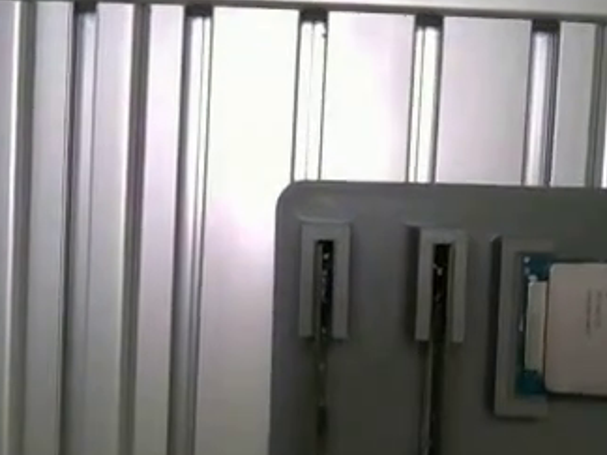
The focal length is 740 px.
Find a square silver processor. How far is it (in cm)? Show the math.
Position in the image: (606, 308)
Edge pixels: (603, 263), (603, 396)
Size in the image = 396 - 263 = 133 px
Physical size ≈ 4.3 cm
Distance from the camera = focal length * physical size / size in the image = 740 * 4.3 / 133 = 23.9 cm
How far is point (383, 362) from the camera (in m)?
0.25
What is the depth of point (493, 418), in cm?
25.0
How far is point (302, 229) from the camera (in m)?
0.23
